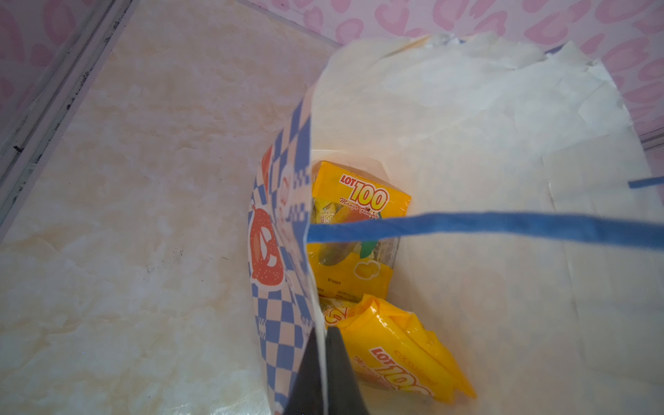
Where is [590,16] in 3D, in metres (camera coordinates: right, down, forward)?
(0.458, -0.308, 0.400)

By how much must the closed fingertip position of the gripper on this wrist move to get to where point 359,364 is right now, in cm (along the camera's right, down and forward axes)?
(3.4, 8.8, 12.5)

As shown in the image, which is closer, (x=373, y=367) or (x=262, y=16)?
(x=373, y=367)

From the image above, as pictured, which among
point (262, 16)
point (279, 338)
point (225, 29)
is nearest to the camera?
point (279, 338)

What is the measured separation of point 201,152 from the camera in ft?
1.10

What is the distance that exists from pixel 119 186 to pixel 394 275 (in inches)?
14.54

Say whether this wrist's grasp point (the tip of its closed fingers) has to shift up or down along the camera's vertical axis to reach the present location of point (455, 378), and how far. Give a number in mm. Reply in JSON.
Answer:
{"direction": "down", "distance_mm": 91}

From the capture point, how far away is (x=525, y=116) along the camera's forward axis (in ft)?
0.49

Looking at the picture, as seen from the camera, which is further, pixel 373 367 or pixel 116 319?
pixel 116 319

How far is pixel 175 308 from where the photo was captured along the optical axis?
0.909ft

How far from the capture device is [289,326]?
0.424ft

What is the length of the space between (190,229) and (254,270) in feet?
0.55

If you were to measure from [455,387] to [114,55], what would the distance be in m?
0.57

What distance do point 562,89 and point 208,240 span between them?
35.5 centimetres

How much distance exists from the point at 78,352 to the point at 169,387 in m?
0.10

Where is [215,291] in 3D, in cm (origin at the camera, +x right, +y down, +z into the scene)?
(-13.9, 10.0, 29.5)

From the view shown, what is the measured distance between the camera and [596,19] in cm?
40.3

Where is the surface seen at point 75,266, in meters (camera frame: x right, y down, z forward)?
(-0.278, 0.062, 0.259)

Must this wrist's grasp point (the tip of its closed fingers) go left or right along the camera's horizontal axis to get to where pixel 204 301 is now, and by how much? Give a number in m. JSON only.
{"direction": "left", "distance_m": 0.148}

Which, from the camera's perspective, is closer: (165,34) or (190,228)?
(190,228)

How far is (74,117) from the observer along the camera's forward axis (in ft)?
0.98

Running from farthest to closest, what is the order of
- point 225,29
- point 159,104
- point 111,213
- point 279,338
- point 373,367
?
point 225,29 → point 159,104 → point 111,213 → point 373,367 → point 279,338

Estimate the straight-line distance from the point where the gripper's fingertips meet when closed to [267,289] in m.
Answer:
0.08

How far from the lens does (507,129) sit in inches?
6.48

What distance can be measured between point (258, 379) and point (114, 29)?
51.3 centimetres

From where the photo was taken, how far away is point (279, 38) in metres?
0.44

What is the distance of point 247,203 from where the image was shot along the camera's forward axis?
0.34m
